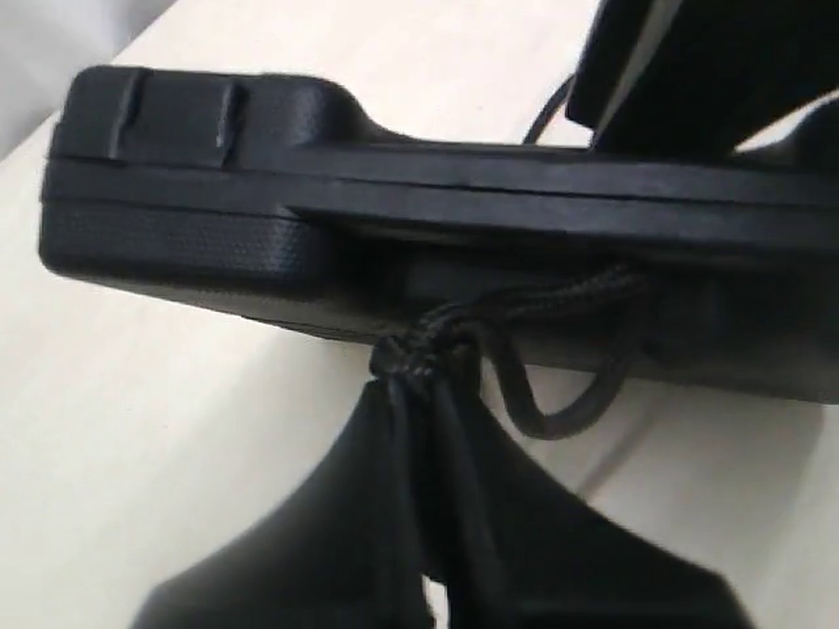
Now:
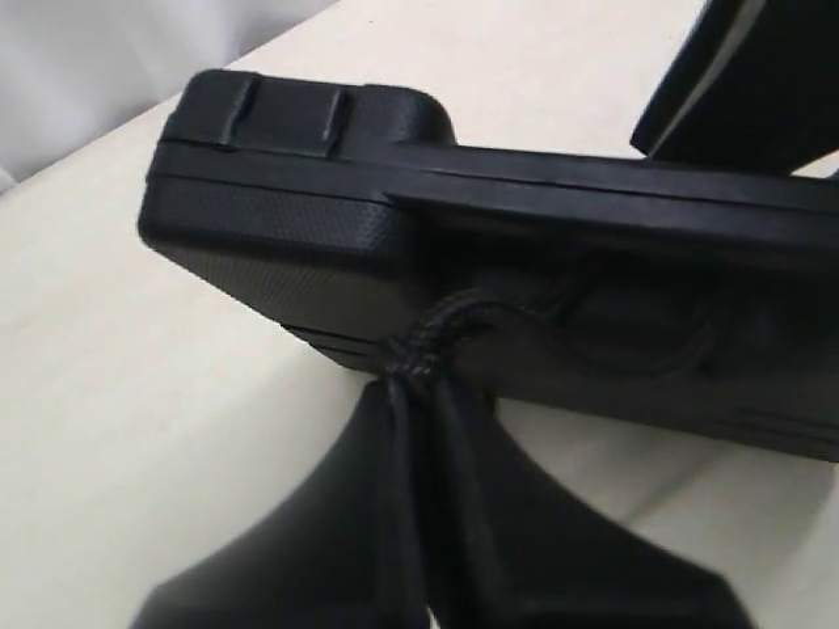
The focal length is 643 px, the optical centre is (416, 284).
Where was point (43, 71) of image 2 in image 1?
out of view
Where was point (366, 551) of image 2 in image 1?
on the gripper
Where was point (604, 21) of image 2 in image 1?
out of view
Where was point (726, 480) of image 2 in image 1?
[709, 423]
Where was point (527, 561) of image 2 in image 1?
on the gripper
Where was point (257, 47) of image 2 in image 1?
[148, 27]
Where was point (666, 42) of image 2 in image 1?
out of view
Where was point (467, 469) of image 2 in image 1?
on the gripper
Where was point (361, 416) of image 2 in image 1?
on the gripper
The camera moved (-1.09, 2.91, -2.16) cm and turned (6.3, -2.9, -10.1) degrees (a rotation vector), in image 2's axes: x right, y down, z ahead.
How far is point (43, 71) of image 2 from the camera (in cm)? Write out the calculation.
Same point in image 1: out of view, so can't triangulate
Depth ≈ 43.4 cm
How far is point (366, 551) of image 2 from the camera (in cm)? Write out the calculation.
Same point in image 1: it moves with the camera, so can't triangulate
Depth ≈ 6.3 cm
